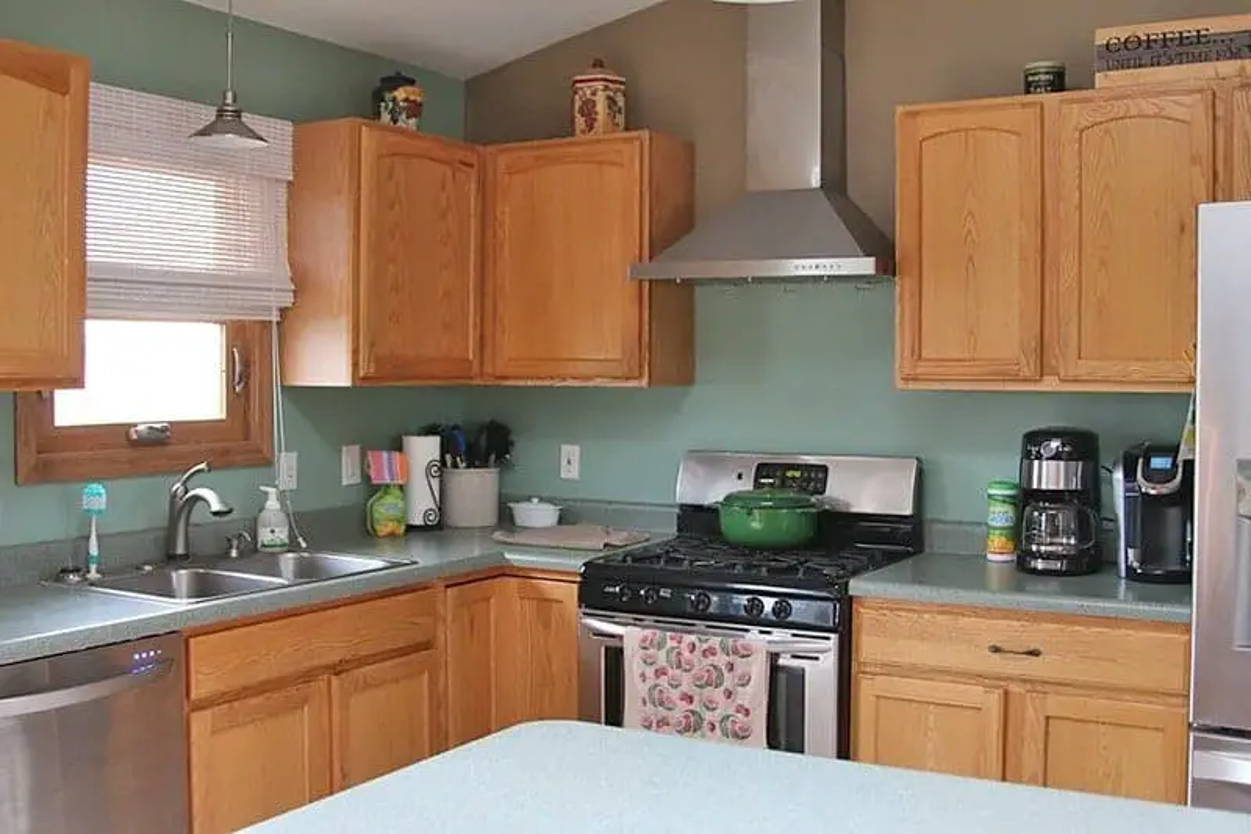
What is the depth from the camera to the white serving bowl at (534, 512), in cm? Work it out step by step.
Edge pixels: (510, 510), (561, 510)
Physical span across the line of sight ~ 16.3 cm
Span in pixels = 561 - 510 = 51 px
Focal length ~ 1410 px
Depth = focal length * physical span / span in pixels = 1410 * 16.3 / 51 = 450.6 cm
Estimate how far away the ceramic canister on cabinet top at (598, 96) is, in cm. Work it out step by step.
Edge pixels: (597, 57), (597, 135)
Physical span across the line of sight ~ 23.7 cm
Span in pixels = 135 - 57 = 78 px
Depth = focal length * physical span / span in pixels = 1410 * 23.7 / 78 = 428.4 cm
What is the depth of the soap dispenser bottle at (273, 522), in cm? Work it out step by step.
Edge pixels: (273, 486), (273, 551)
Physical span across the line of sight ~ 18.2 cm
Span in pixels = 551 - 486 = 65 px
Depth = focal length * physical span / span in pixels = 1410 * 18.2 / 65 = 394.8 cm
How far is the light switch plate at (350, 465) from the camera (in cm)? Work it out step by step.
Edge pixels: (351, 444), (351, 485)
Physical span across the line of sight ~ 12.7 cm
Span in pixels = 485 - 444 = 41 px
Depth = focal length * physical span / span in pixels = 1410 * 12.7 / 41 = 436.8 cm
